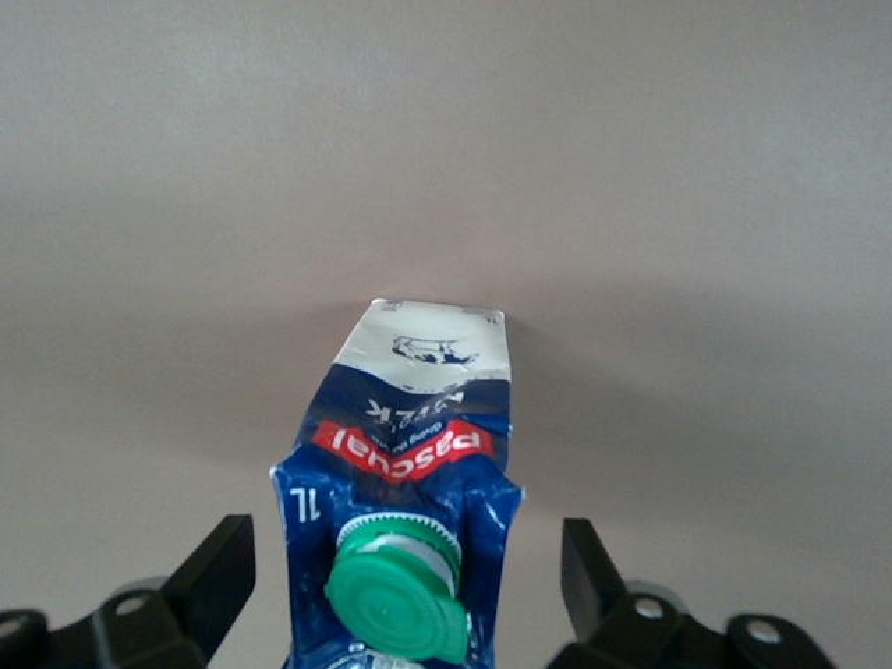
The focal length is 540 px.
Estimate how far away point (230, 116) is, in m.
0.283
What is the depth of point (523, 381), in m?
0.318
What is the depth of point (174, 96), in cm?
28.1
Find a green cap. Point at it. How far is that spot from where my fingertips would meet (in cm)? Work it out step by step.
Where the fingertips would meet: at (414, 533), depth ~ 16.4 cm
Green cap: at (392, 586), depth ~ 12.1 cm
Forward = object depth - fingertip depth = 12.1 - 16.4 = -4.3 cm
Right of the fingertips ~ -0.2 cm
Down from the fingertips ~ -0.3 cm
Straight-line distance = sqrt(forward**2 + right**2 + down**2) = sqrt((-4.3)**2 + (-0.2)**2 + (-0.3)**2) = 4.3 cm
